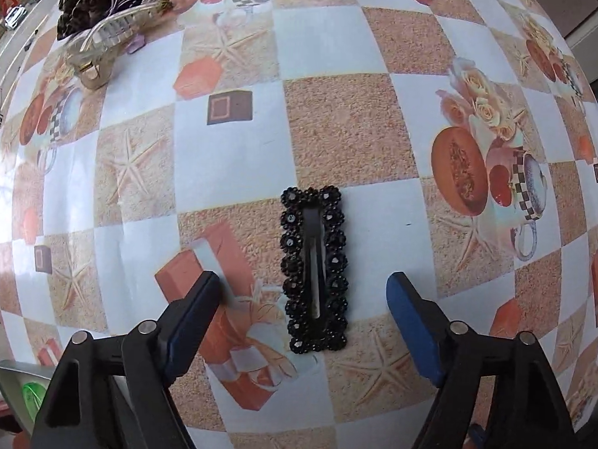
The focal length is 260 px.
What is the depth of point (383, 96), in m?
0.135
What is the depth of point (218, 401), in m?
0.110
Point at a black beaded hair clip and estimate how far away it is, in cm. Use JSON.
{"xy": [313, 241], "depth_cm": 11.6}
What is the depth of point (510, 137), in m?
0.134
